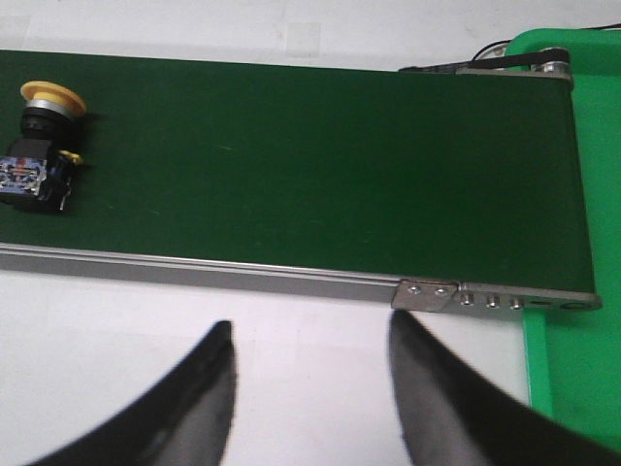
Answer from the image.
nearest pick (the white worktop at pixel (146, 320), the button at pixel (39, 147)): the button
nearer to lens (the surface at (350, 371) / the surface at (355, 63)): the surface at (350, 371)
distance the surface at (157, 257) to the button at pixel (39, 147): 3.9 inches
spatial distance the green tray at pixel (568, 350) to the white worktop at pixel (146, 320): 11.6 inches
deeper object, the surface at (363, 398) vs the surface at (416, 440): the surface at (363, 398)
the surface at (363, 398)–the surface at (355, 63) distance: 11.0 inches
depth at the green tray at pixel (568, 350): 12.9 inches
depth of the surface at (357, 219): 11.7 inches
